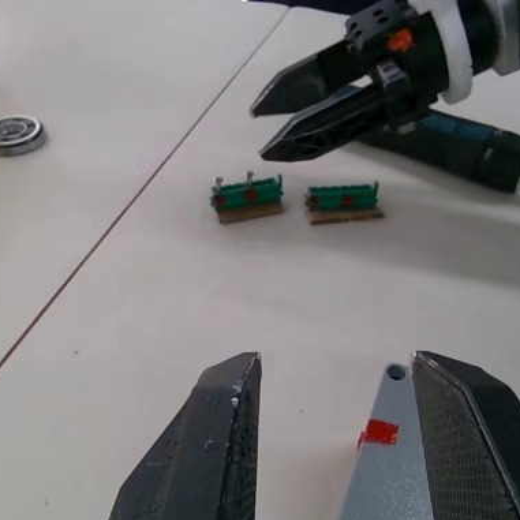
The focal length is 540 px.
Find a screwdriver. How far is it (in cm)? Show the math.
Position in the image: (474, 150)
Opposite edges: (487, 185), (506, 131)
Span in the image = sqrt((506 - 487)**2 + (185 - 131)**2) = 57 px
Real span ~ 3.7 cm
Distance = focal length * real span / span in the image = 540 * 3.7 / 57 = 35.1 cm
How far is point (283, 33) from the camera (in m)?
0.578
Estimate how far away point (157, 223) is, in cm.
35.3
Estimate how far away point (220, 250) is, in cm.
33.7
